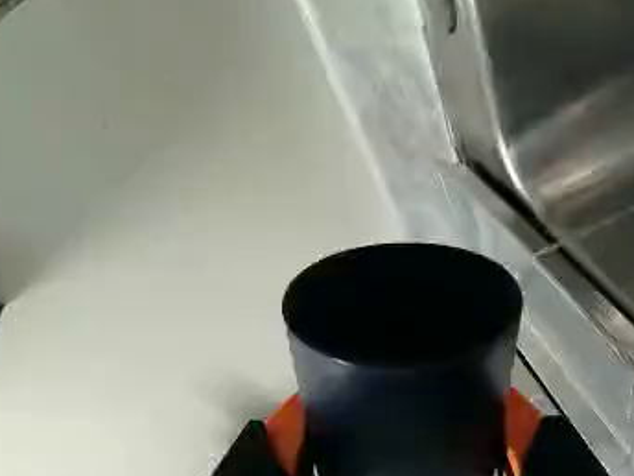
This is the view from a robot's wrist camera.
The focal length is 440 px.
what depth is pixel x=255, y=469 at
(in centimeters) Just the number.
13.1

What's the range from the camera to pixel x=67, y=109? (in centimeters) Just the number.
46.5

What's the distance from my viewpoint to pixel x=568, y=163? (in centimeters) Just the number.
35.3

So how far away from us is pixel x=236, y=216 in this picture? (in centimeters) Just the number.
53.9

